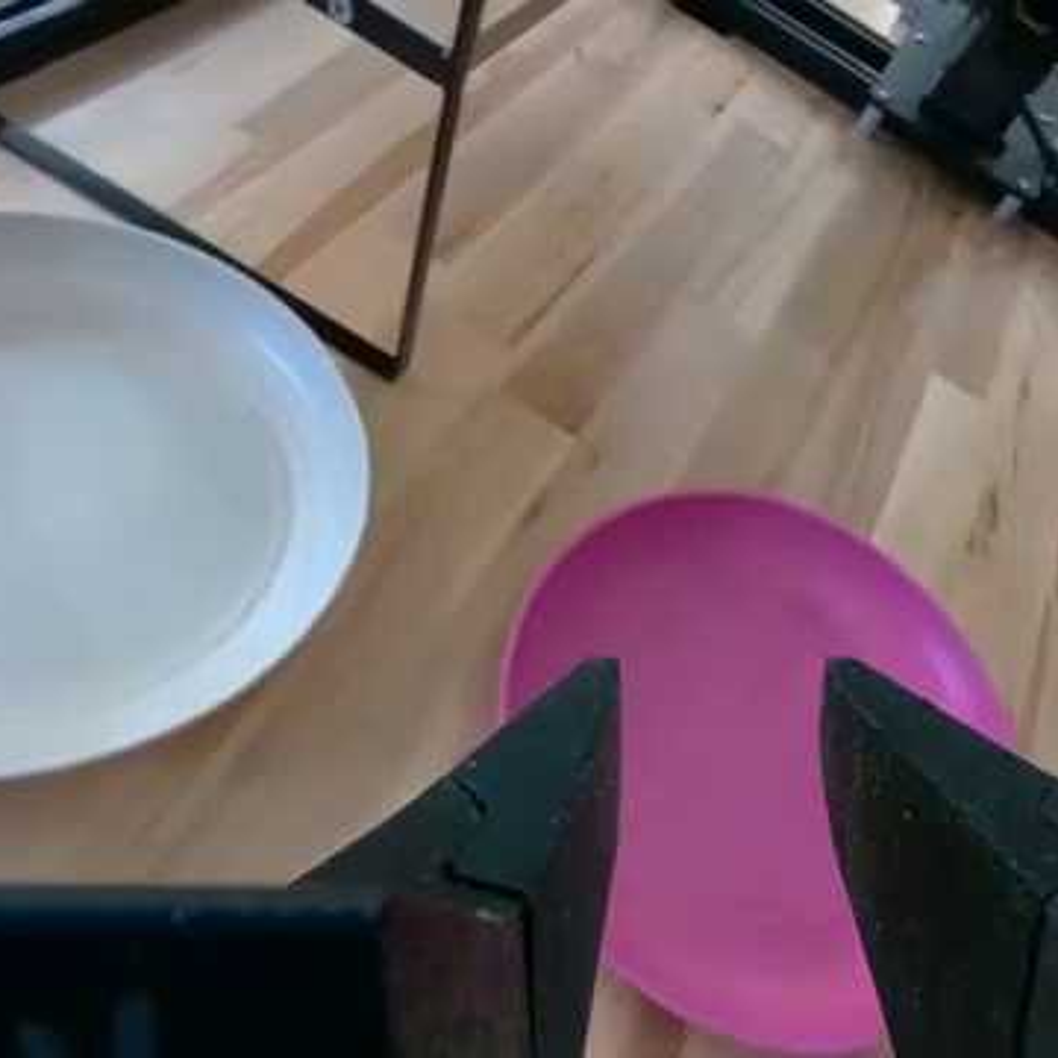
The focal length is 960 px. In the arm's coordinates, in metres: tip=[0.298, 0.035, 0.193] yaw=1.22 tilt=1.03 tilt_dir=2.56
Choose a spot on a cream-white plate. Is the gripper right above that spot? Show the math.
Cream-white plate: at (36, 439)
Going straight down, the gripper lands at: (436, 1015)
Offset right in the picture ≈ -0.152 m
Offset up in the picture ≈ 0.160 m
Picture right, in the arm's axes = (cos(yaw), sin(yaw)) = (cos(1.22), sin(1.22)) = (0.344, 0.939)
Picture up, in the arm's axes = (-sin(yaw), cos(yaw)) = (-0.939, 0.344)
Move = offset right × picture right + offset up × picture up = -0.152 × (0.344, 0.939) + 0.160 × (-0.939, 0.344) = (-0.203, -0.088) m
Target = tip + move = (0.298, 0.035) + (-0.203, -0.088) = (0.095, -0.053) m
Length of the move = √((-0.203)² + (-0.088)²) = 0.221 m
Lined up (within 0.02 m)? 0.221 ≥ 0.02, so no
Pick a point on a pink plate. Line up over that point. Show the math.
Pink plate: at (715, 589)
Going straight down, the gripper lands at: (436, 1015)
Offset right in the picture ≈ 0.089 m
Offset up in the picture ≈ 0.156 m
Picture right, in the arm's axes = (cos(yaw), sin(yaw)) = (cos(1.22), sin(1.22)) = (0.344, 0.939)
Picture up, in the arm's axes = (-sin(yaw), cos(yaw)) = (-0.939, 0.344)
Move = offset right × picture right + offset up × picture up = 0.089 × (0.344, 0.939) + 0.156 × (-0.939, 0.344) = (-0.116, 0.137) m
Target = tip + move = (0.298, 0.035) + (-0.116, 0.137) = (0.182, 0.172) m
Length of the move = √((-0.116)² + 0.137²) = 0.180 m
Lined up before moving (within 0.02 m)? 0.180 ≥ 0.02, so no
